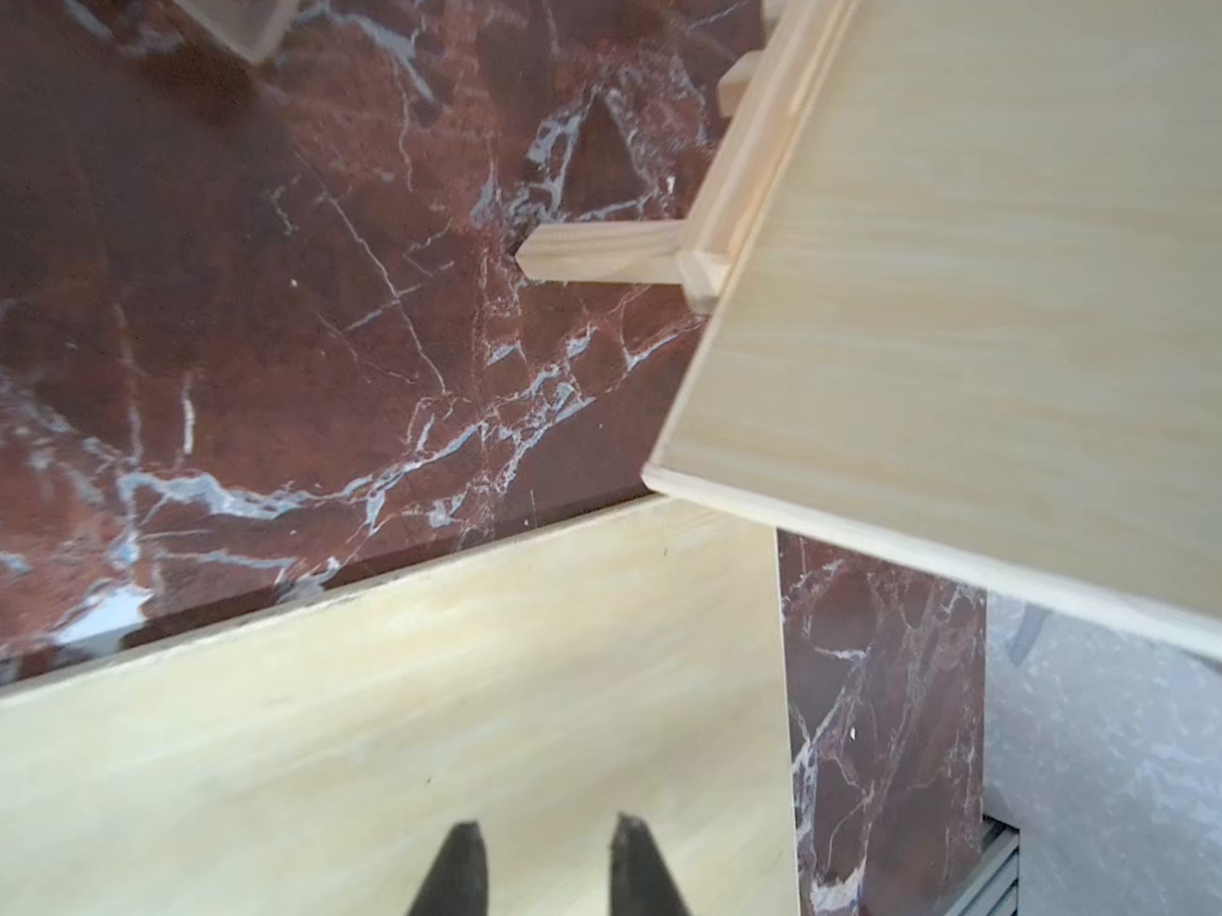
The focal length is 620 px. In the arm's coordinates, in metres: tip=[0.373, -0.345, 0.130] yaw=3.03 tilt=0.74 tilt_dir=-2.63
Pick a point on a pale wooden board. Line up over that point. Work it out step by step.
Pale wooden board: pixel (115, 860)
Where the gripper would land: (323, 663)
Error right in the picture ≈ -0.053 m
Error up in the picture ≈ -0.039 m
Picture right, in the arm's axes = (cos(yaw), sin(yaw)) = (cos(3.03), sin(3.03)) = (-0.994, 0.111)
Picture up, in the arm's axes = (-sin(yaw), cos(yaw)) = (-0.111, -0.994)
Move = error right × picture right + error up × picture up = -0.053 × (-0.994, 0.111) + (-0.039) × (-0.111, -0.994) = (0.057, 0.033) m
Target = tip + move = (0.373, -0.345) + (0.057, 0.033) = (0.430, -0.312) m
Distance to move = √(0.057² + 0.033²) = 0.066 m
Lined up already (within 0.02 m)? 0.066 ≥ 0.02, so no
